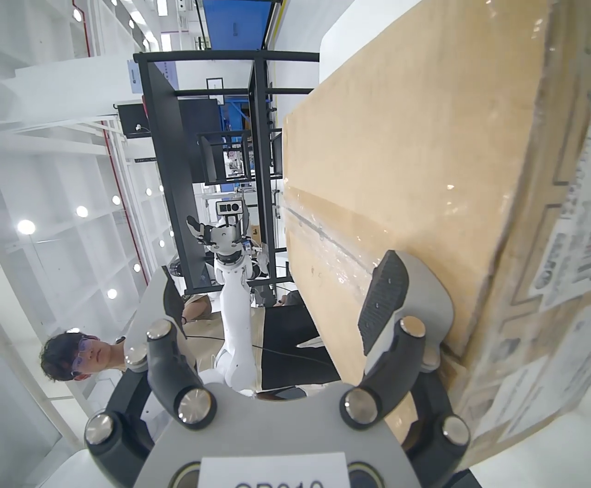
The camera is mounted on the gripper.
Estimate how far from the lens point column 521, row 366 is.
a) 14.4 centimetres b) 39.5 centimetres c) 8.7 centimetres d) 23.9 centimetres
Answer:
c
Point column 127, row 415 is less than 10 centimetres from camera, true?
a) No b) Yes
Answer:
b
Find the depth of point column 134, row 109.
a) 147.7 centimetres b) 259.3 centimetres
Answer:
b
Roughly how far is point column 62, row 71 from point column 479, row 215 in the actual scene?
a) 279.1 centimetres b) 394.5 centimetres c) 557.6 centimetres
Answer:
b
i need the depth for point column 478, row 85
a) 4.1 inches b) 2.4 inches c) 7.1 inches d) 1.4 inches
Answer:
b
